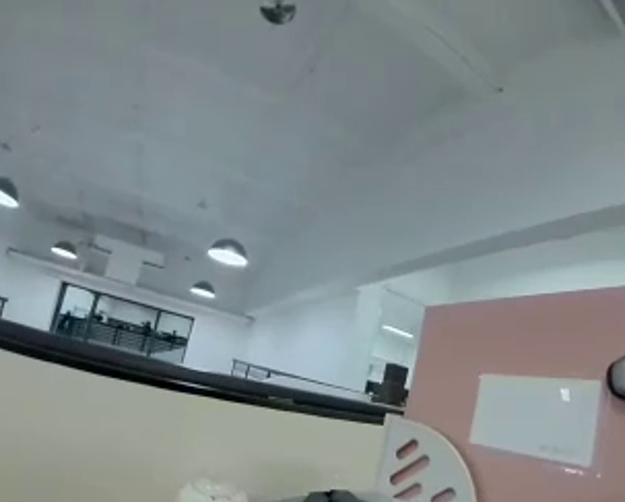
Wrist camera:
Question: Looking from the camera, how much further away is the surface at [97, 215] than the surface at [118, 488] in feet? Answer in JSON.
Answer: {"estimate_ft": 18}

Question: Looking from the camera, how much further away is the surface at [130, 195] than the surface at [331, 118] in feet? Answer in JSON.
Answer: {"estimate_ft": 6}

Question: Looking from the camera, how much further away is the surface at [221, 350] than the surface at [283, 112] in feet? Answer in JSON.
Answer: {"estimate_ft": 10}

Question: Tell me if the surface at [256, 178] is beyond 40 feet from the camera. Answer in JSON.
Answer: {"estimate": false}

